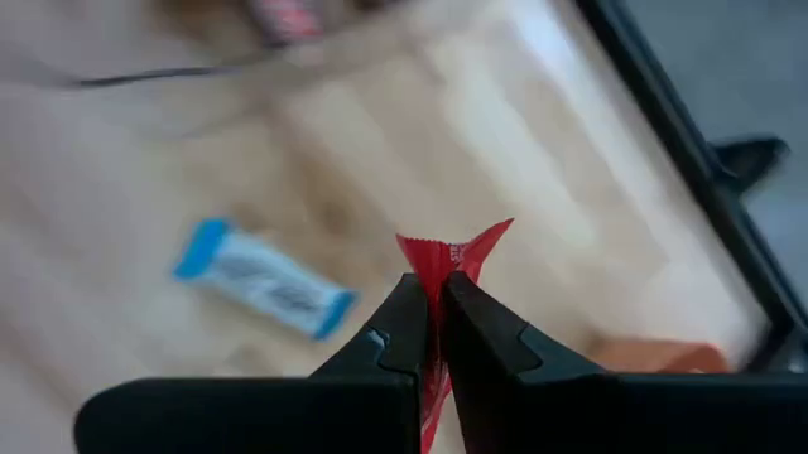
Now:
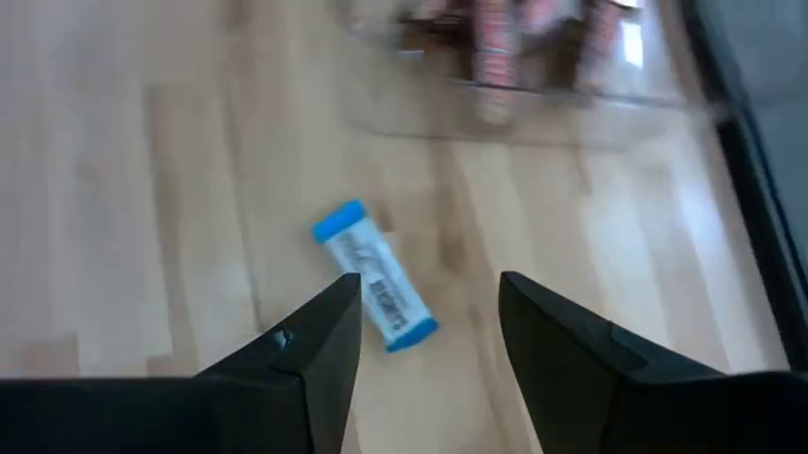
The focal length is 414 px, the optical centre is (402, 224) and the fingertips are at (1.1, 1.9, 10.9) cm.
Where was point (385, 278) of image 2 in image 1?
[279, 280]
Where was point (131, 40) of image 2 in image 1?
out of view
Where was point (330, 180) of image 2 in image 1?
[170, 211]
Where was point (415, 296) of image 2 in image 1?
[318, 279]
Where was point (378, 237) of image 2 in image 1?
[253, 244]
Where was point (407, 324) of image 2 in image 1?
[320, 310]
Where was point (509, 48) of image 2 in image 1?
out of view
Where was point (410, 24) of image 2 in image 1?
out of view
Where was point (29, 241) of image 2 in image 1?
out of view
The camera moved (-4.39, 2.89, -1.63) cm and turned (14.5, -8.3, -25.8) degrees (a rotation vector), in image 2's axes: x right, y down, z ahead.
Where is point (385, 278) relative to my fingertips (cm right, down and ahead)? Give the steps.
In image 1: (279, 280)
Lens distortion: small
Without the rotation = (279, 280) rotated by (-14.5, 8.3, 25.8) degrees = (300, 337)
Shift in x = 300 − 385 = -85 px
Pixels from centre = 300 − 402 = -102 px
Depth = (focal length × move right − pixels from centre × move ahead) ÷ shift = (414 × (-4.39) − (-102) × (-1.63)) ÷ (-85) = (-1817.46 − 166.26) ÷ (-85) = -1983.72 ÷ (-85) = 23.3 cm
Right of the camera = (x − centre x) × depth ÷ focal length = (385 − 402) × 23.3 ÷ 414 = -1.0 cm
Down from the camera = (y − centre y) × depth ÷ focal length = (278 − 224) × 23.3 ÷ 414 = 3.0 cm
From the fingertips = (right, down, depth) − fingertips = (-1.0, 3.0, 23.3) − (1.1, 1.9, 10.9) = (-2.1, 1.1, 12.4) cm
Between the fingers? no
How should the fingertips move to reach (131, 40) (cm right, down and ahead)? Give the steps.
In image 1: out of view, so can't triangulate
Depth by eye ≈ 24.0 cm
Right of the camera ≈ -15.9 cm
Down from the camera ≈ -10.8 cm
From the fingertips = (right, down, depth) − fingertips = (-15.9, -10.8, 24.0) − (1.1, 1.9, 10.9) = (-17.0, -12.7, 13.1) cm
Between the fingers? no
